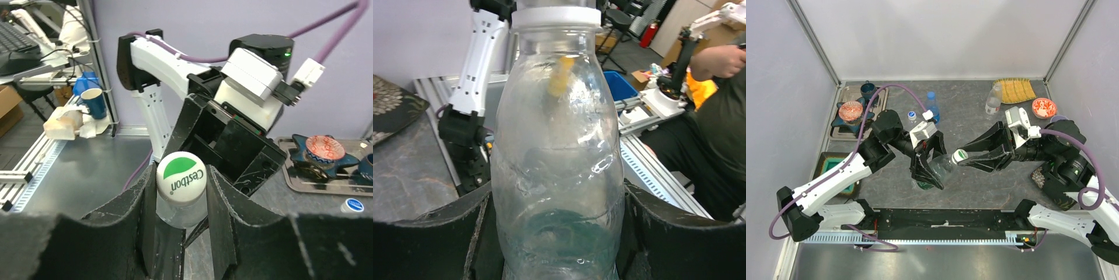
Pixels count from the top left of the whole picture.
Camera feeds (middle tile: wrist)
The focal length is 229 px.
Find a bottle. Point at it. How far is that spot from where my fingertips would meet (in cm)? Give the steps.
Where the fingertips would meet: at (560, 169), depth ≈ 14.9 cm
Bottle: at (557, 174), depth ≈ 7.6 cm
Forward = object depth - fingertip depth = 7.6 - 14.9 = -7.3 cm
Right of the fingertips ≈ 0.0 cm
Down from the fingertips ≈ -0.7 cm
Straight-line distance = √(forward² + right² + down²) = √((-7.3)² + 0.0² + (-0.7)²) = 7.3 cm
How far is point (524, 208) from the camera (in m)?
0.079
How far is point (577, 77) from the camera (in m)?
0.078
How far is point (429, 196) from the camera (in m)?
0.466
